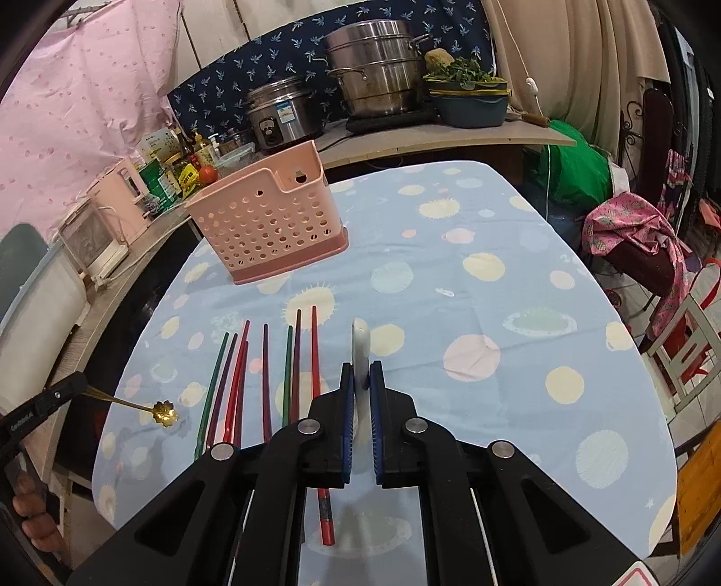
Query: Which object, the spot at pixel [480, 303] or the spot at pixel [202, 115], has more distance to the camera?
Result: spot at pixel [202, 115]
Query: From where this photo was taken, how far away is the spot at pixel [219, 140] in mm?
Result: 1033
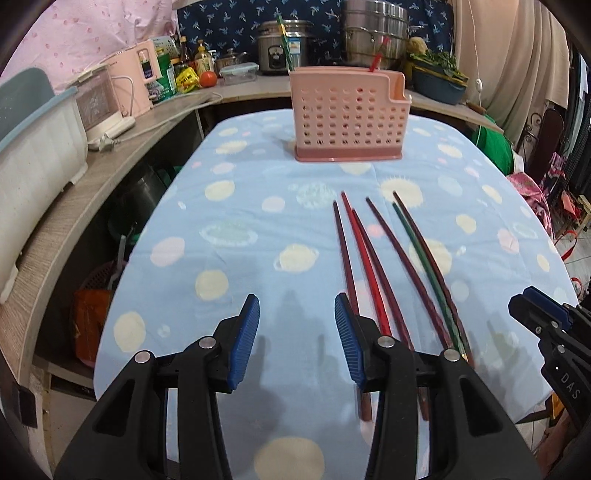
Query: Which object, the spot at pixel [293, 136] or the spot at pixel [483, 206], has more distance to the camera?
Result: spot at pixel [293, 136]
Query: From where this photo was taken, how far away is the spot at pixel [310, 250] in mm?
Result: 233
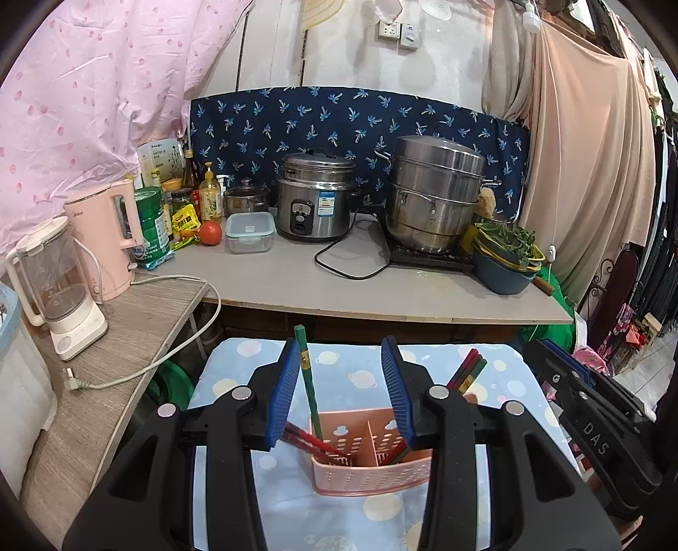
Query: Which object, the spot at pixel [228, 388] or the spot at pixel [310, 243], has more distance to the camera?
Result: spot at pixel [310, 243]
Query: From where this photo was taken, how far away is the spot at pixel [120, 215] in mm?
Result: 421
